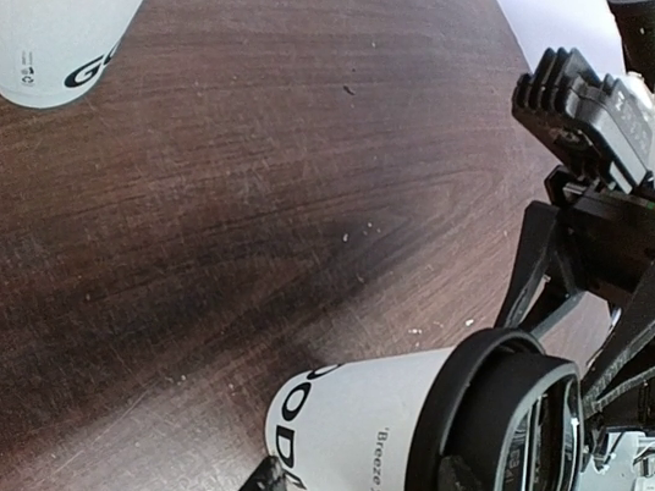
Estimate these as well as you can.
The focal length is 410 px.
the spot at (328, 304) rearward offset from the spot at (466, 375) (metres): 0.118
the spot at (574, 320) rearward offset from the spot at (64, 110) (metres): 0.267
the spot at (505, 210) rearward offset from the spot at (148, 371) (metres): 0.201
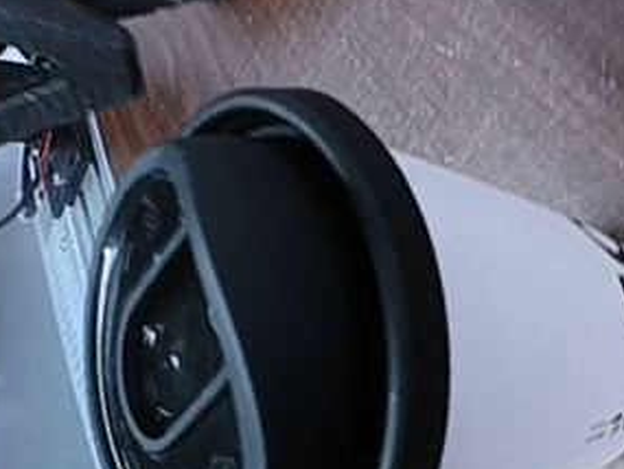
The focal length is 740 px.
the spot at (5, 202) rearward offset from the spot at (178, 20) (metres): 0.271
